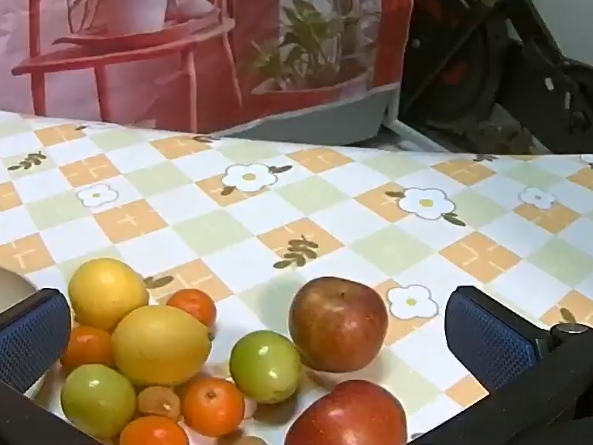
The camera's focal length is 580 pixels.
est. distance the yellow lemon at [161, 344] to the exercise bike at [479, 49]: 127.1 cm
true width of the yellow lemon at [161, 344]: 6.3 cm
